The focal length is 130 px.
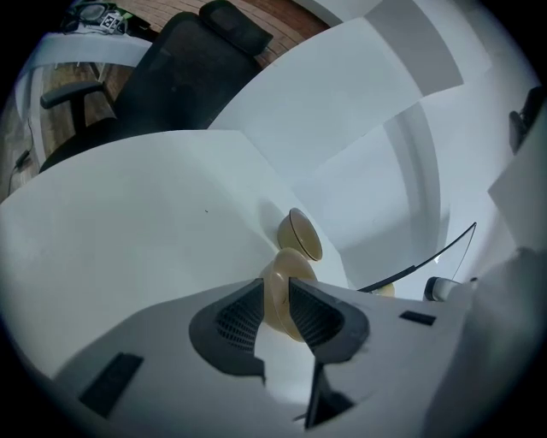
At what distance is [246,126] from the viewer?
0.407 m

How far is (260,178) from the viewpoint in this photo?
1.100 ft

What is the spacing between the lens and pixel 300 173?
0.477 metres

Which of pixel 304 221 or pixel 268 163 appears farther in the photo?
pixel 268 163

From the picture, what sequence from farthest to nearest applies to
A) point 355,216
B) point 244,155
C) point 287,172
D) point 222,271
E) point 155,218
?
point 355,216 → point 287,172 → point 244,155 → point 222,271 → point 155,218

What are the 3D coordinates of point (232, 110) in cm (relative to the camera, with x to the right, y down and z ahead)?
(-15.3, -39.1, 38.1)

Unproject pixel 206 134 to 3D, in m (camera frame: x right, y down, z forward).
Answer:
(-0.146, -0.178, 0.230)

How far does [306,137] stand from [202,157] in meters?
0.366

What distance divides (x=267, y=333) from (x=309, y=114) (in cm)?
55.9

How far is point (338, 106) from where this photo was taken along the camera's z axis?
33.0 cm

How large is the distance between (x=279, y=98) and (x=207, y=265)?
514 mm

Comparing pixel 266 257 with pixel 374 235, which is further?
pixel 374 235

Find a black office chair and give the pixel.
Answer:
(179, 68)

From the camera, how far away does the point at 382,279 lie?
3.389 ft

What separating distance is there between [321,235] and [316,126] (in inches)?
17.42

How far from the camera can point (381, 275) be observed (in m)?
0.998

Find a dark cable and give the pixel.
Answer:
[397, 277]

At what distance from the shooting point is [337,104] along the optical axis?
0.328 meters

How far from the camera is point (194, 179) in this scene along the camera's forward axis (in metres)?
0.158
